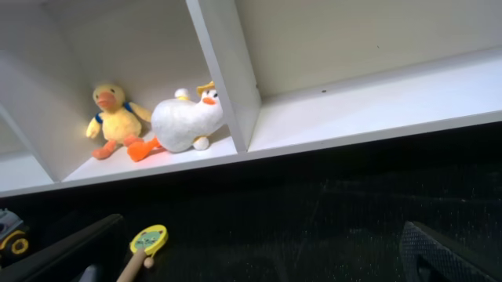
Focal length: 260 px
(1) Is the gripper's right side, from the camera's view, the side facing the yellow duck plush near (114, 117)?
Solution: No
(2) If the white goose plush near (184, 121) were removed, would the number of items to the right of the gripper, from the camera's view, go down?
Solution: No
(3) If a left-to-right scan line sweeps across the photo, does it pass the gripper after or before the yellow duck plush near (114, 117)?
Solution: After
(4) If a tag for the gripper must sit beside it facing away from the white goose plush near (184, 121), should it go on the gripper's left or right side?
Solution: Right
